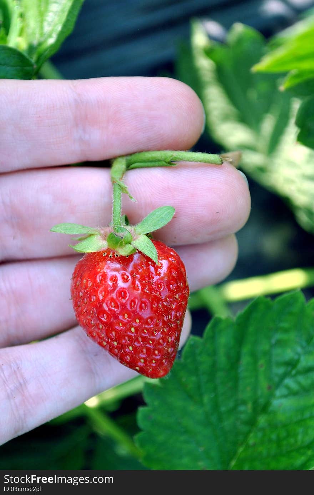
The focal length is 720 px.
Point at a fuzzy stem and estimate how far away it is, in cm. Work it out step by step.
Position in the image: (172, 157)
Edges: (125, 157), (221, 158)
Size in the image = sqrt((221 - 125)^2 + (158 - 157)^2) = 96 px
Physical size ≈ 2.0 cm
Distance from the camera = focal length * physical size / size in the image = 720 * 2.0 / 96 = 15.0 cm
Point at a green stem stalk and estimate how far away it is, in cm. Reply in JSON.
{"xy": [116, 207], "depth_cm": 13.9}
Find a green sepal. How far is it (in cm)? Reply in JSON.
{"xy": [73, 228], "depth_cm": 13.6}
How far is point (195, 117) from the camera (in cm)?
15.4
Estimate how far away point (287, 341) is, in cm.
15.9
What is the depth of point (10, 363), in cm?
15.5
